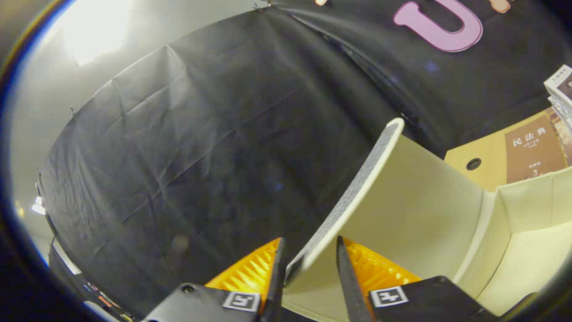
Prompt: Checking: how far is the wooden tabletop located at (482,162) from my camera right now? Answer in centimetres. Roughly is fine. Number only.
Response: 41

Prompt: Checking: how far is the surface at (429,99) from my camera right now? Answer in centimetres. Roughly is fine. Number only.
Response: 66

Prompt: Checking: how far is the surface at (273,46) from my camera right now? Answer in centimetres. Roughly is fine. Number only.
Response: 80

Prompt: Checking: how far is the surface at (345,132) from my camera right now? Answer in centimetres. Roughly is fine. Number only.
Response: 73

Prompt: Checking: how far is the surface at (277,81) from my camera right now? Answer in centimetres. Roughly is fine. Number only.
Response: 75

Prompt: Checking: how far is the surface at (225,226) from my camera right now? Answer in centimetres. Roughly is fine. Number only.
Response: 59

